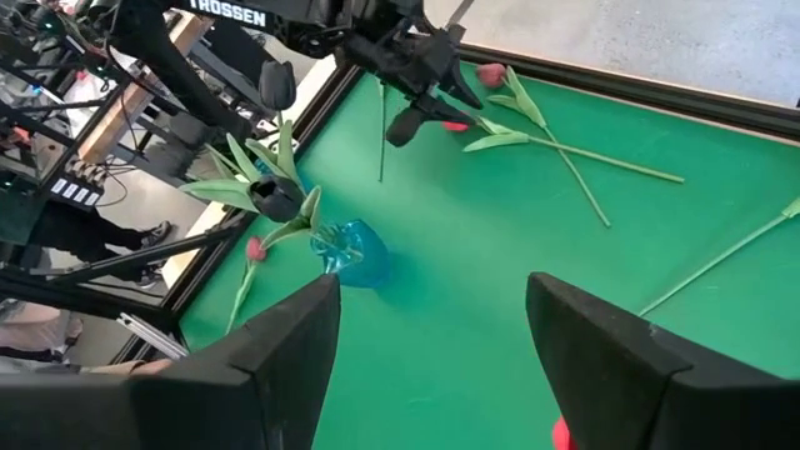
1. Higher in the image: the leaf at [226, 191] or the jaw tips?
The leaf at [226, 191].
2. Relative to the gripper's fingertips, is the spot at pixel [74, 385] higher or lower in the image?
Lower.
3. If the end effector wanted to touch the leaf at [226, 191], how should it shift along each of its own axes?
20.4 cm left, 7.4 cm down, 34.4 cm forward.
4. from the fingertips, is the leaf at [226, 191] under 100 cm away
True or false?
True.
